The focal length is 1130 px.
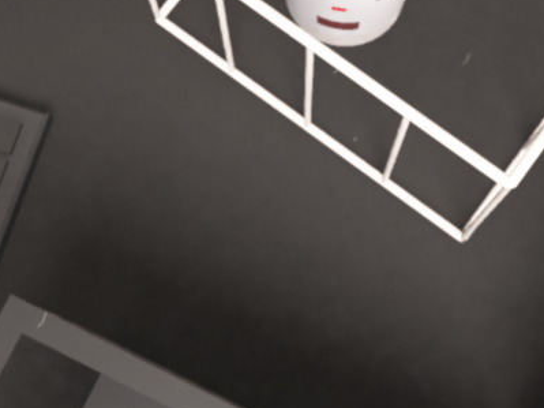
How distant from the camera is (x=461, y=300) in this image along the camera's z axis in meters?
0.535

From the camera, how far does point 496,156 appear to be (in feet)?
1.797

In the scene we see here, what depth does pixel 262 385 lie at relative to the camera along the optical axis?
52.9 cm

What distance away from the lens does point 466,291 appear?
0.535 meters

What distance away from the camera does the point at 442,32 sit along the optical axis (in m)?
0.560
